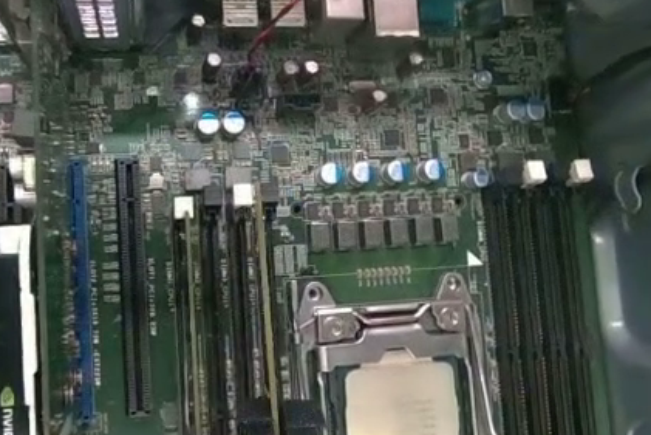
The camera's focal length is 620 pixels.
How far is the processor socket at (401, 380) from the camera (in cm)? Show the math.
True size ≈ 7.3 cm
Edge pixels: (302, 386), (486, 376)
Size in pixels = sqrt((486 - 302)^2 + (386 - 376)^2) = 184 px
Distance from the camera = focal length * true size / size in pixels = 620 * 7.3 / 184 = 24.6 cm
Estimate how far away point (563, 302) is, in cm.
24.4
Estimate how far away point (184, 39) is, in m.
0.23
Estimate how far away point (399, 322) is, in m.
0.23
